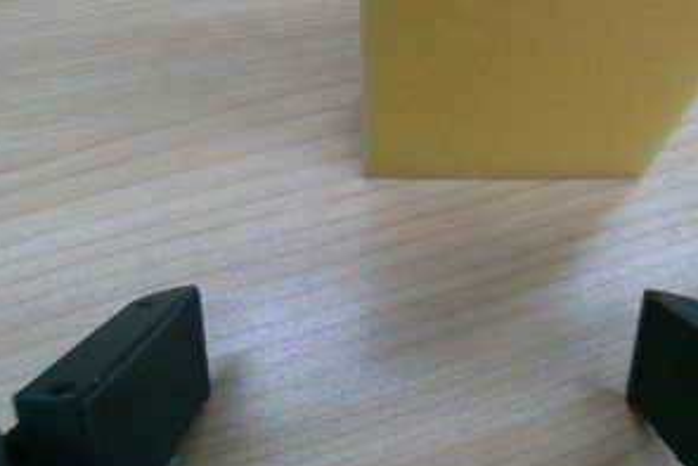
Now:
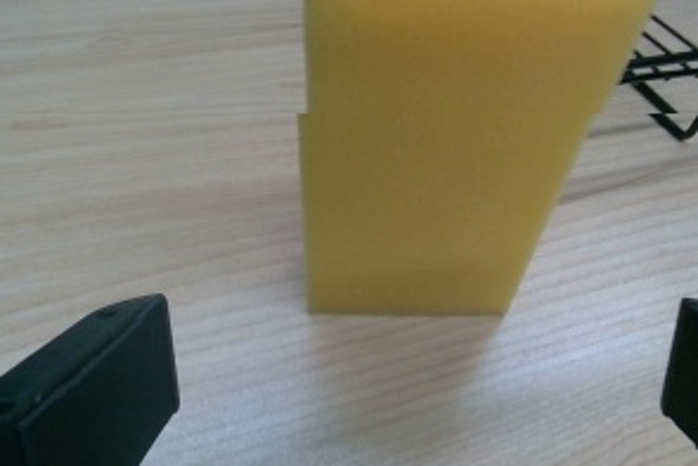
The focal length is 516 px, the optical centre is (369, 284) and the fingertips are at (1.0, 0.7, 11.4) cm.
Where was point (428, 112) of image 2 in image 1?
out of view
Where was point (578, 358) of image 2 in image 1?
out of view
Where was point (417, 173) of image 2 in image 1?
out of view
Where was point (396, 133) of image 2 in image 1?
out of view
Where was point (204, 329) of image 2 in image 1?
[223, 201]
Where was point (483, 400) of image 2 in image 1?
[621, 293]
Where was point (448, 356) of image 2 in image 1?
[564, 233]
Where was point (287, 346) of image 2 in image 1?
[337, 222]
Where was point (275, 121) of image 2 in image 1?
out of view
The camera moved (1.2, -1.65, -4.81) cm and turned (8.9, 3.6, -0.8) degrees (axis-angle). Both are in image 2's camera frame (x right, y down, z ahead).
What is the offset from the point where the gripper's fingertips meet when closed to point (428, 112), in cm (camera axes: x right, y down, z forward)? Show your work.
In image 1: out of view, so can't triangulate
Estimated depth ≈ 11.7 cm
Right of the camera = (x - centre x) * depth / focal length = (428 - 369) * 11.7 / 516 = 1.3 cm
Down from the camera = (y - centre y) * depth / focal length = (112 - 284) * 11.7 / 516 = -3.9 cm
Offset = (right, down, depth) - fingertips = (1.3, -3.9, 11.7) - (1.0, 0.7, 11.4) = (0.3, -4.6, 0.3) cm
Between the fingers? no
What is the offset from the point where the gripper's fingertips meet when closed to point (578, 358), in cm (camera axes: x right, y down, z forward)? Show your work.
In image 1: out of view, so can't triangulate
Estimated depth ≈ 17.4 cm
Right of the camera = (x - centre x) * depth / focal length = (578 - 369) * 17.4 / 516 = 7.0 cm
Down from the camera = (y - centre y) * depth / focal length = (358 - 284) * 17.4 / 516 = 2.5 cm
Offset = (right, down, depth) - fingertips = (7.0, 2.5, 17.4) - (1.0, 0.7, 11.4) = (6.0, 1.8, 6.0) cm
Between the fingers? no
